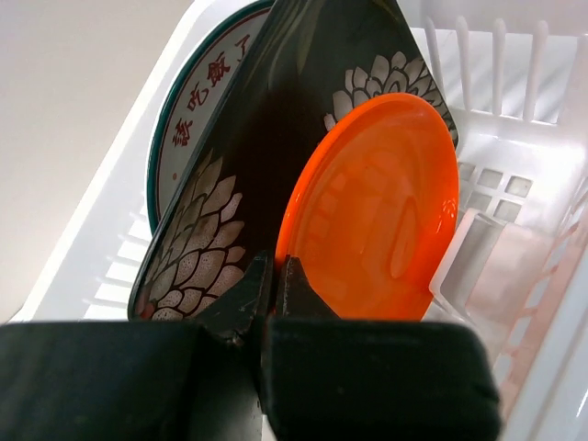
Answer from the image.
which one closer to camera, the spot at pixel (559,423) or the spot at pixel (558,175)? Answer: spot at pixel (559,423)
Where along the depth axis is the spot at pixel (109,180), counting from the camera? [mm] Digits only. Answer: 275
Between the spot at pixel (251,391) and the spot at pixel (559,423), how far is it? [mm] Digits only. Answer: 105
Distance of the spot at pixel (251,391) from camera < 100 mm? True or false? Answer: true
